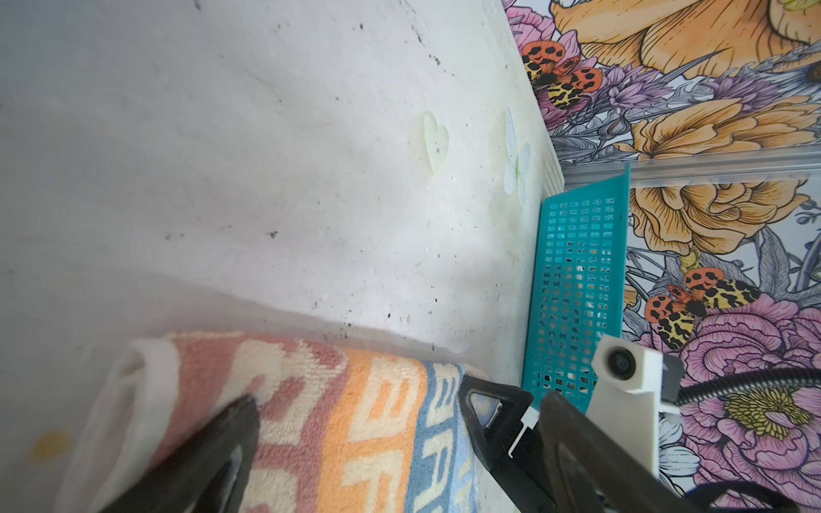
How far to the left or right of where the gripper is pointing is the towel at column 338, row 422 in mm? Count right as positive.
-23

How far is the towel at column 338, row 422 from where the picture was taken in mm?
113

Teleop question: on the wrist feed, do I drive up or down to aim at the towel at column 338, row 422?
down

